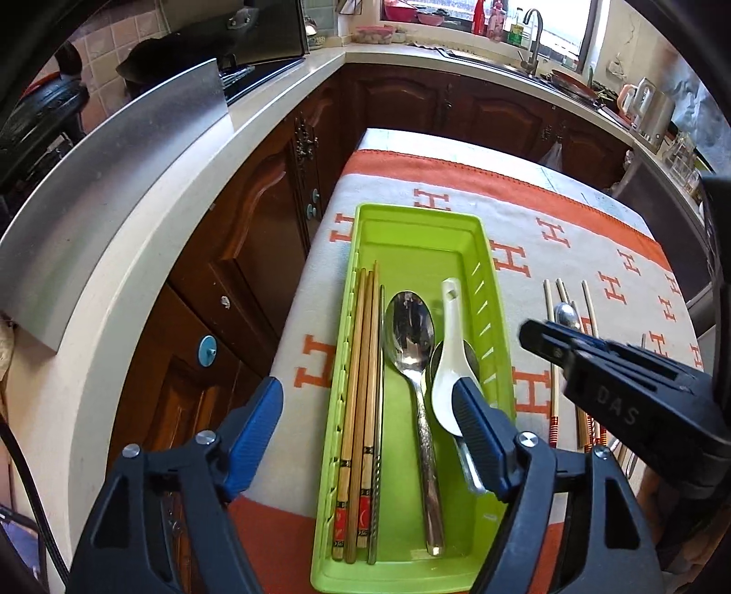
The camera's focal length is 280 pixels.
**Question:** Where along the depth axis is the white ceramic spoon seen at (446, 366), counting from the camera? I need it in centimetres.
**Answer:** 20.0 centimetres or so.

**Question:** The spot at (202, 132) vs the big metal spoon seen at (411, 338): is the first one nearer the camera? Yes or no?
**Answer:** no

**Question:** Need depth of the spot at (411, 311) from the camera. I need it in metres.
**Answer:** Estimated at 0.208 metres.

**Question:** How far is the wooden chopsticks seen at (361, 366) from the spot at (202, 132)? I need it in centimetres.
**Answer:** Just about 31.8 centimetres.

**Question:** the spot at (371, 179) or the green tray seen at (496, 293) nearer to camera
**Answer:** The green tray seen at (496, 293) is the nearer one.

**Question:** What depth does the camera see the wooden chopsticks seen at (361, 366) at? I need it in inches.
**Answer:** It's 8.3 inches away.

